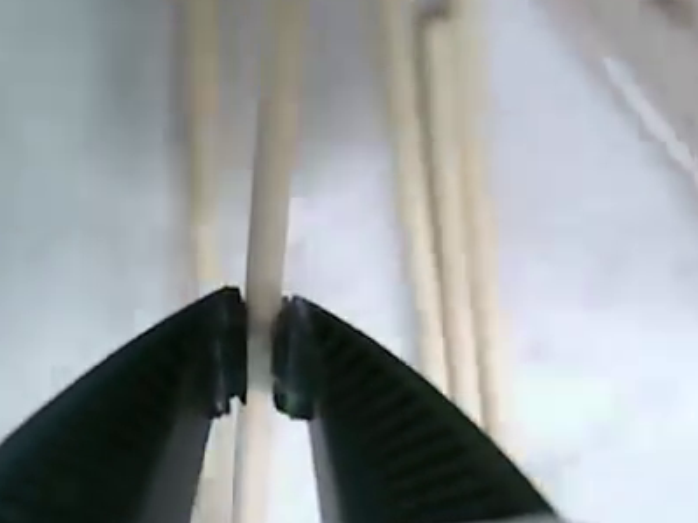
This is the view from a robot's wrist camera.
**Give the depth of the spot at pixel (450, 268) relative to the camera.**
159 mm.

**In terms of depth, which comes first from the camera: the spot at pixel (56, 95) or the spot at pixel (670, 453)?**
The spot at pixel (56, 95).

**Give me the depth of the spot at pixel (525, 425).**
173 mm.

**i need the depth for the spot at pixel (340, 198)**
152 mm.

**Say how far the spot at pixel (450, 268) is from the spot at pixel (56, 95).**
82 mm.

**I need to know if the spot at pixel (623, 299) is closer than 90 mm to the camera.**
No.

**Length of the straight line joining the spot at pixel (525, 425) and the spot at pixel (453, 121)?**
67 mm.

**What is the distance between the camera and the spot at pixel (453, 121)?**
150 mm.

